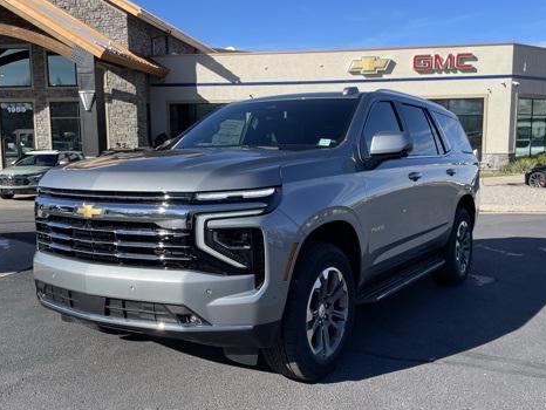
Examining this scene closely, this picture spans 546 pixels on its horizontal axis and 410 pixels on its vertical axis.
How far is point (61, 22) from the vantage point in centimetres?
2249

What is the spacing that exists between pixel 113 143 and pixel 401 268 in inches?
926

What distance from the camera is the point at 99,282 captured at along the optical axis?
3551 mm

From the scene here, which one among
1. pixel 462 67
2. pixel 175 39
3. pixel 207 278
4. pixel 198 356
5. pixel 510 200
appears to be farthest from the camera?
pixel 175 39

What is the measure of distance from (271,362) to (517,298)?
11.0ft

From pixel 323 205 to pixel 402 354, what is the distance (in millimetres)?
1432

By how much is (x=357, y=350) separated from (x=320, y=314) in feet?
2.55

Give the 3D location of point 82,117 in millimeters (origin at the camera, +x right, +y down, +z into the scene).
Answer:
(-7253, -3326, 22699)

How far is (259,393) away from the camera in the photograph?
377 centimetres

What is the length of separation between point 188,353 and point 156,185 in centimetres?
157

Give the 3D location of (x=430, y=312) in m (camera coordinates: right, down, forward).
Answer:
(1.47, 1.00, 5.52)

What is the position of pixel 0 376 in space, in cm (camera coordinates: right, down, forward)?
(-186, 117, 407)

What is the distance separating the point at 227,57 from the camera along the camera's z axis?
2822cm

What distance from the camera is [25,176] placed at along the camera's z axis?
18.1m

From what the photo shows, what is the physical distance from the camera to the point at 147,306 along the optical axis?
344 cm

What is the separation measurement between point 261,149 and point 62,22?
21.0 m

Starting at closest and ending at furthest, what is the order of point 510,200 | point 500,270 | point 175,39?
point 500,270
point 510,200
point 175,39

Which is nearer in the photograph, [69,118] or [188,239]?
[188,239]

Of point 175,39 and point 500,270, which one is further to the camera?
point 175,39

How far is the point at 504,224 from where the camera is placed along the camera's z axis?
12.0 meters

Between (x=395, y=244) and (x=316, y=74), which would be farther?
(x=316, y=74)

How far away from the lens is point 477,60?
86.9ft

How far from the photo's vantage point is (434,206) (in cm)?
569
